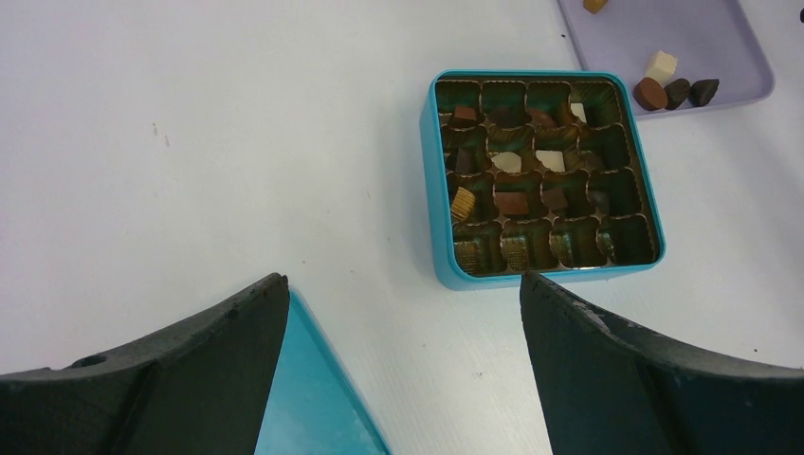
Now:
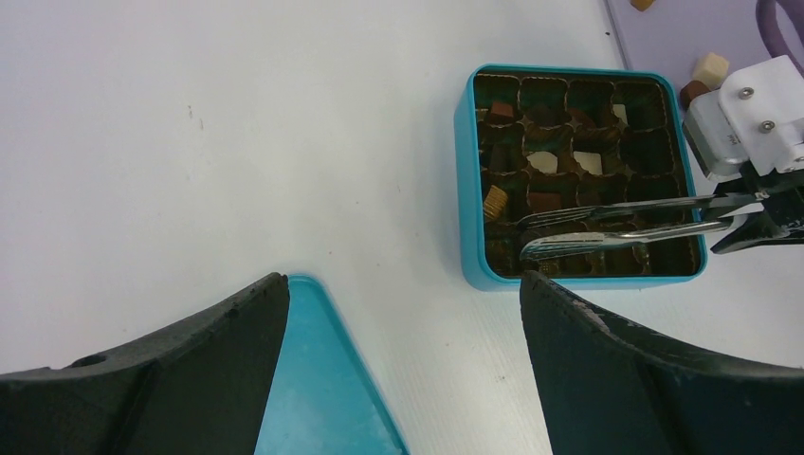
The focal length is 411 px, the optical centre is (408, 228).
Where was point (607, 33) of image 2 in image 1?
[562, 35]
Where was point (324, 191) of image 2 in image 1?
[295, 202]
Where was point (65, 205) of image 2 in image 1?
[27, 229]
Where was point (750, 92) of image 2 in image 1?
moved
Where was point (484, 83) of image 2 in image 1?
[445, 89]
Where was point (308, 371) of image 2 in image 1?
[287, 381]
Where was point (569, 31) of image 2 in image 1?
[526, 35]
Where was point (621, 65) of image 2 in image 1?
[577, 66]
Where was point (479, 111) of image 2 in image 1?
[442, 116]
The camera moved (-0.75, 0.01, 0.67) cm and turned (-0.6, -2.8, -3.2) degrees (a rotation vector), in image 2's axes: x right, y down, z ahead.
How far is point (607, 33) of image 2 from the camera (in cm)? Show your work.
In image 1: (562, 35)
Lens distortion: small
With the camera's turn undone = (562, 35) rotated by (0.6, 2.8, 3.2) degrees = (597, 35)
Disparity in x = 597 - 607 = -10 px
Pixels from centre = 597 - 408 = 189 px
Depth = (focal length · move right - pixels from centre · move ahead) / disparity = (411 · (-0.75) - 189 · 0.67) / (-10) = (-308.25 - 126.63) / (-10) = -434.88 / (-10) = 43.5 cm
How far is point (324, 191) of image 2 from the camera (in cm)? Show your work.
In image 1: (295, 202)
Lens distortion: small
With the camera's turn undone = (295, 202) rotated by (0.6, 2.8, 3.2) degrees = (318, 192)
Disparity in x = 318 - 324 = -6 px, too small to triangulate
Depth by eye ≈ 36.0 cm
